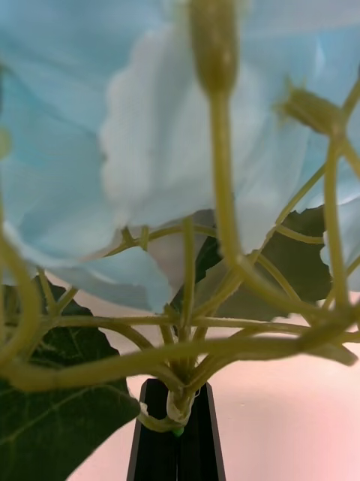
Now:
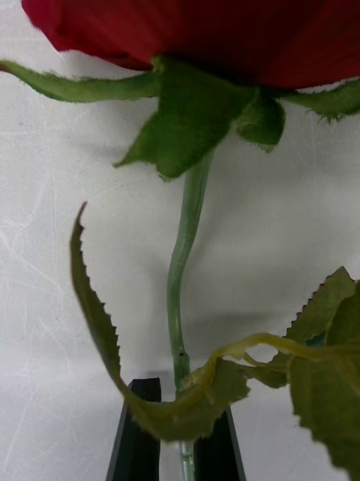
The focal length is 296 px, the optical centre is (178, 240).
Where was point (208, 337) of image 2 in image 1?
out of view
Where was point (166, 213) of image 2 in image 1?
out of view
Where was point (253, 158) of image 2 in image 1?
out of view
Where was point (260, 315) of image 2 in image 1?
out of view
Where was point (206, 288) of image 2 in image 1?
out of view
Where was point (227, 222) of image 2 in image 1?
out of view
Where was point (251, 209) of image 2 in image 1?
out of view
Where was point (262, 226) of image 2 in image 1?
out of view
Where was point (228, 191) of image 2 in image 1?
out of view
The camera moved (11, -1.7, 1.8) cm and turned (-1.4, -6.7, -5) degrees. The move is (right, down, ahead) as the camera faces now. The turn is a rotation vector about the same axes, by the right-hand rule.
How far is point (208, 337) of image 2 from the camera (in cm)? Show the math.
In image 1: out of view, so can't triangulate
Depth ≈ 10.6 cm
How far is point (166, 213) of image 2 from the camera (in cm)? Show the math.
In image 1: out of view, so can't triangulate
Depth ≈ 9.4 cm
